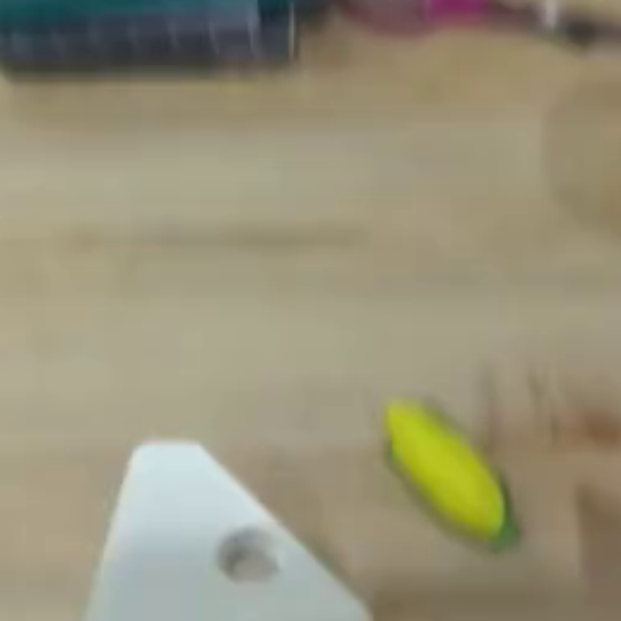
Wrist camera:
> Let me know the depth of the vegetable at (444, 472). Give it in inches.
17.4
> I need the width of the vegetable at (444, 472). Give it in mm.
41
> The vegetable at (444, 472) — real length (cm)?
9.7
